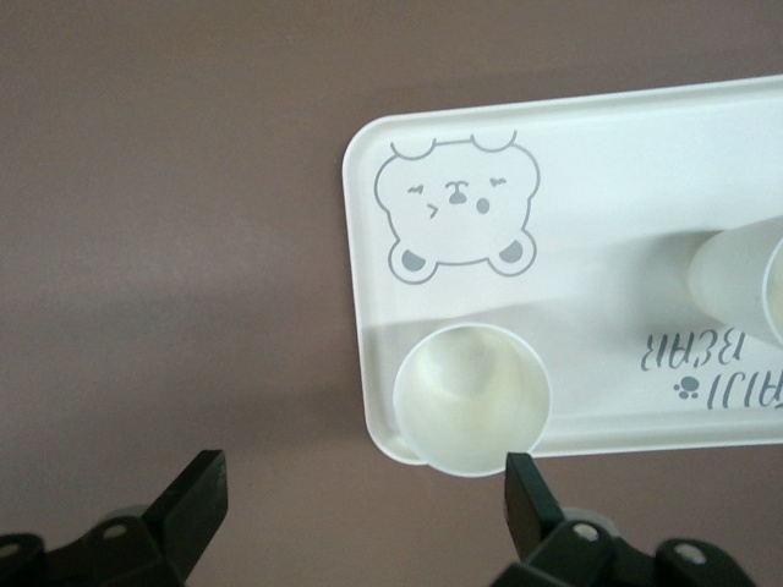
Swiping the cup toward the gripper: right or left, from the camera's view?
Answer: left
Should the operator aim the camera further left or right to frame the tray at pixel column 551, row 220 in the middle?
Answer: right
